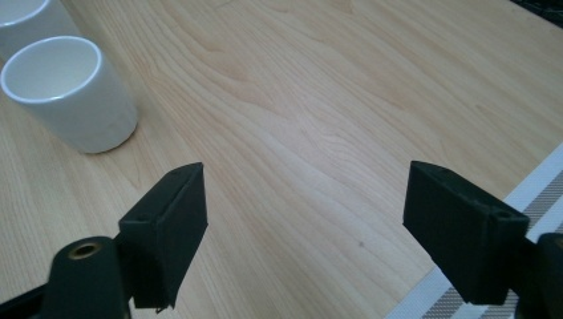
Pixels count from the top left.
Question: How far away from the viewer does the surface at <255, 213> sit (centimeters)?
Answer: approx. 21.4 centimeters

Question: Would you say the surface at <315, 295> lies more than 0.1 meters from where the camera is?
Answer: yes

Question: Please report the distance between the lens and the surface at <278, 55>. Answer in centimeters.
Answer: approx. 29.8 centimeters

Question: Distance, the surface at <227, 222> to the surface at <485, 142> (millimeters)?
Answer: approx. 230 millimeters

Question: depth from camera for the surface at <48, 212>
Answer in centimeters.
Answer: approx. 21.0 centimeters

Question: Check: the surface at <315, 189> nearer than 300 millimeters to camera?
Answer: yes

